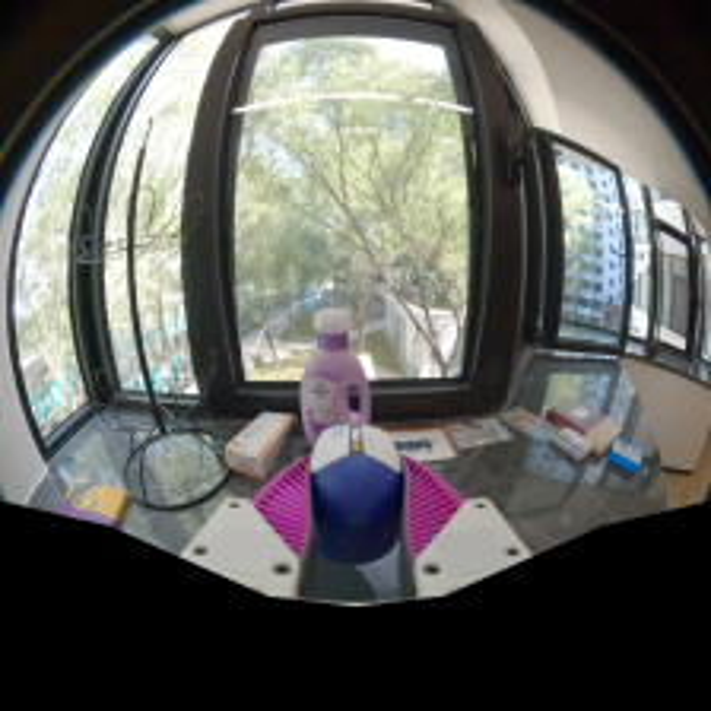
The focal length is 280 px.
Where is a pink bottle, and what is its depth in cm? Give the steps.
Location: (334, 369)
Opposite edges: (304, 377), (361, 371)
Size in pixels = √((361 - 304)² + (377 - 371)²) = 57 px
Real size ≈ 9.8 cm
Depth = focal length · real size / size in pixels = 280 · 9.8 / 57 = 48.1 cm
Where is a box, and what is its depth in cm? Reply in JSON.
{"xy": [261, 442], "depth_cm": 46.4}
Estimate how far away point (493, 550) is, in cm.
6.3
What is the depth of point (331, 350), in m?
0.46
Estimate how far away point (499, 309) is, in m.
0.54
